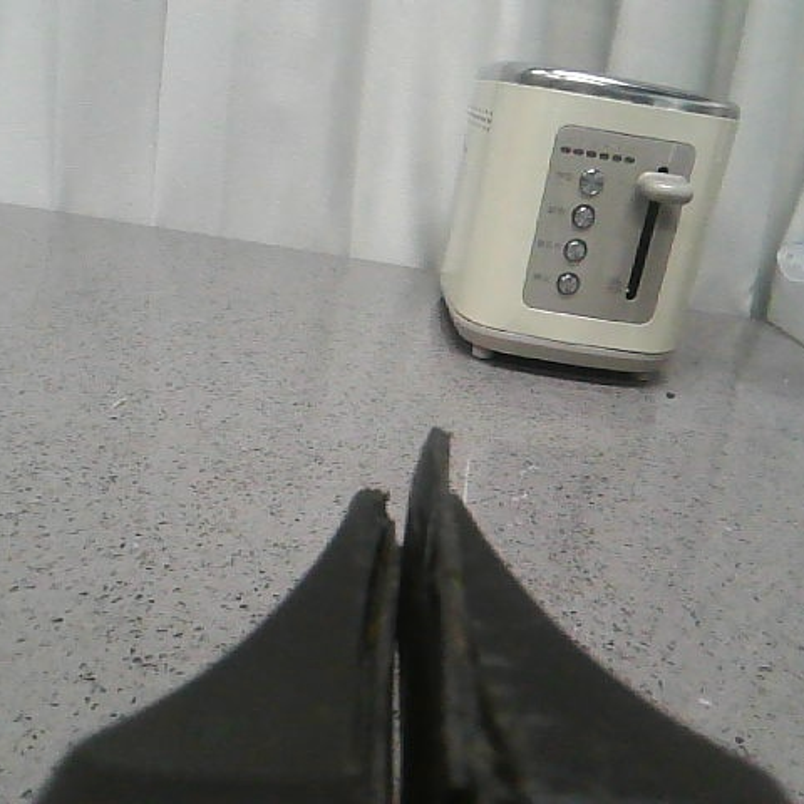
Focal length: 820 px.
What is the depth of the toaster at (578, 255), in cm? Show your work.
Physical span ≈ 16.7 cm
Endpoints: (560, 360), (609, 78)
Span in the image = √((609 − 560)² + (360 − 78)²) = 286 px
Depth = focal length × physical span / span in the image = 820 × 16.7 / 286 = 47.9 cm
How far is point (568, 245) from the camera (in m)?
0.490
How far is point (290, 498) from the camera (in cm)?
33.0
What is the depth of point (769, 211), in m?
0.758
